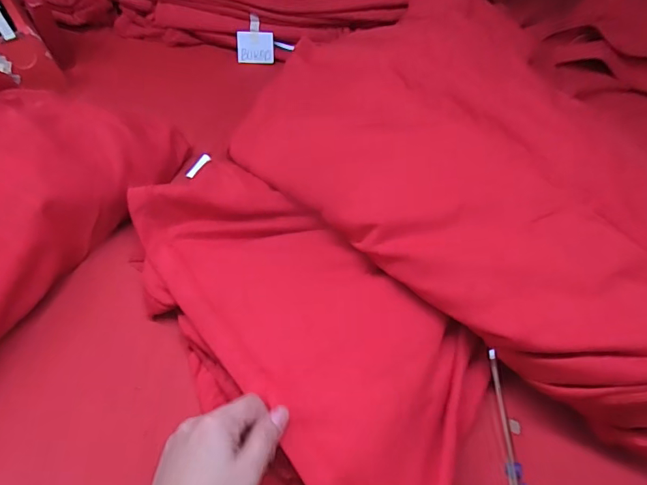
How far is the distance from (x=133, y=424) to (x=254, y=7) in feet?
1.810

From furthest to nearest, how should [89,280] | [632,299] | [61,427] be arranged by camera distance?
[89,280] → [61,427] → [632,299]

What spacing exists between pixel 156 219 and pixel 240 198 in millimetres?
87

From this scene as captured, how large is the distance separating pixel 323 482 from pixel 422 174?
0.845 ft

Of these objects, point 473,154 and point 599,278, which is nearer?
point 599,278

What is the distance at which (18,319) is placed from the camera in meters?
0.407

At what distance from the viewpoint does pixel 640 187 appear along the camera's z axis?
1.216 ft

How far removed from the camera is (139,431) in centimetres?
38.4

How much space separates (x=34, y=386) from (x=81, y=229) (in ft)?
0.498

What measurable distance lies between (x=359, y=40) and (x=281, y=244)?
9.47 inches

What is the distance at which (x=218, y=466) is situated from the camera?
0.291m

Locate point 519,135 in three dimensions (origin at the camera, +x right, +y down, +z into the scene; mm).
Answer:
(160, -89, 400)

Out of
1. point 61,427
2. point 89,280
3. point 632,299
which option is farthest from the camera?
point 89,280

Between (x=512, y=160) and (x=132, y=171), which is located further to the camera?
(x=132, y=171)

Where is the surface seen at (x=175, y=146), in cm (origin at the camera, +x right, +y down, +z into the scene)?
(-17.4, -11.3, 53.5)

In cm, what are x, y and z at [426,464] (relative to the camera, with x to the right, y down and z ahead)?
(7.7, 16.8, 36.0)

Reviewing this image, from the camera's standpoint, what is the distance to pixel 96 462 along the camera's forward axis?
1.216 ft

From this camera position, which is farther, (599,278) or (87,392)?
(87,392)

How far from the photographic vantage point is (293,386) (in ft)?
1.215

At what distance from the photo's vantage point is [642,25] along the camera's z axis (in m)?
0.577

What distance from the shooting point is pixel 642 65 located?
57.3 centimetres

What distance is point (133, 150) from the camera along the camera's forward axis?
0.490 metres

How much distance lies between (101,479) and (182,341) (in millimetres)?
128
